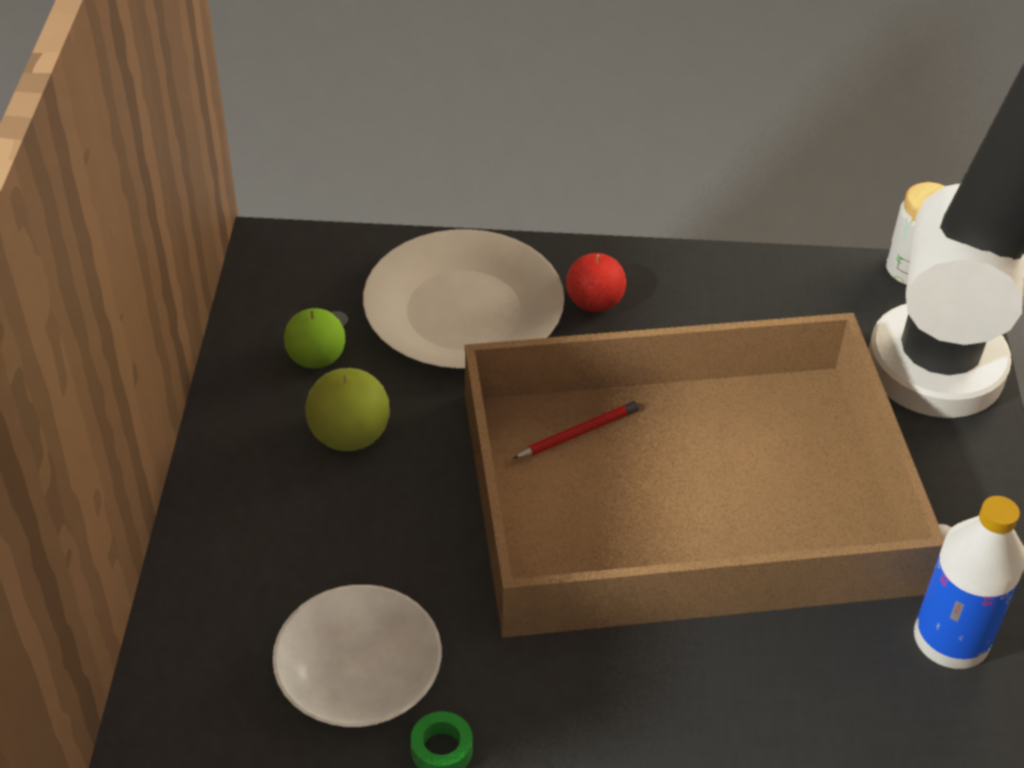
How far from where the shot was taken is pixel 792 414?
1623 millimetres

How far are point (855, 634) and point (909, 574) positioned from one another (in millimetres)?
74

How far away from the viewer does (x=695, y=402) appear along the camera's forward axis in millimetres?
1632

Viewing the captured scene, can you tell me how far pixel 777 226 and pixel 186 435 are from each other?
1.75m

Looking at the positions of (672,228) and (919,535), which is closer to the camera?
(919,535)

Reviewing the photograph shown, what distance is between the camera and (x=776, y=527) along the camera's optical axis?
4.994 feet

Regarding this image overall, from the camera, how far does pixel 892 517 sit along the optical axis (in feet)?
5.02

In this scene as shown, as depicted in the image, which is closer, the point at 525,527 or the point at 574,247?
the point at 525,527

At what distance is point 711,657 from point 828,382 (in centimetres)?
37.1

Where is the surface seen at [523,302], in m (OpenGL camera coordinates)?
(0.013, 0.089, -1.726)

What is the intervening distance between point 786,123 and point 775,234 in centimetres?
35.6

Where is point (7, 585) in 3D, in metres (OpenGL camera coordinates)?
(-0.352, -0.141, -1.109)

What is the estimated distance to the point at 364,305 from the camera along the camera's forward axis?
1691mm

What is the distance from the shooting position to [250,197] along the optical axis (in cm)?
312.0

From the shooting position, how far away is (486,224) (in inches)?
121.15

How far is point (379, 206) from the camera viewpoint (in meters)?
3.11

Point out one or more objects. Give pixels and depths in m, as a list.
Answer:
- marker (579, 430): 1.590 m

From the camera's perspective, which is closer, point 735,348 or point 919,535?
point 919,535
